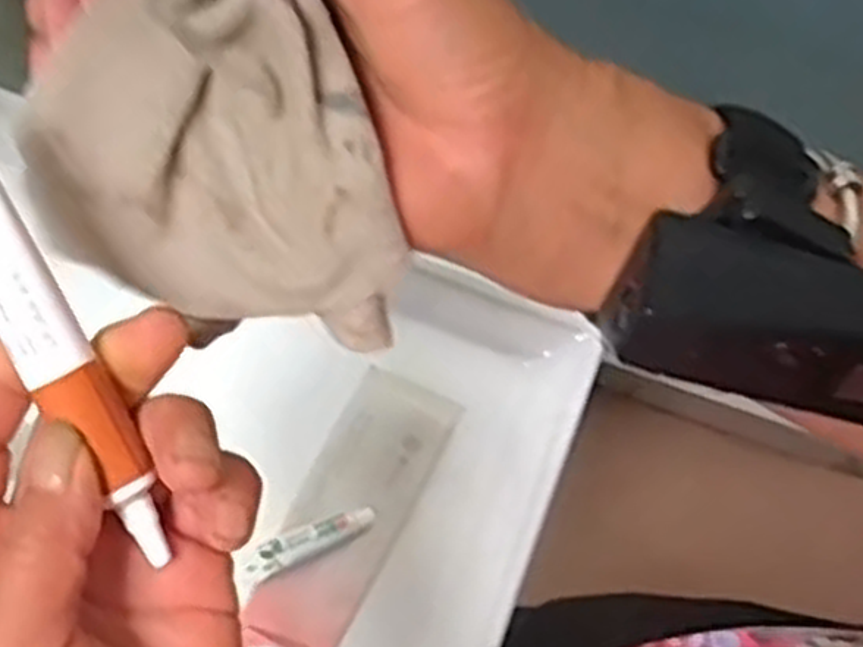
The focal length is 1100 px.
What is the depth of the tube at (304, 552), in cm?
55.5
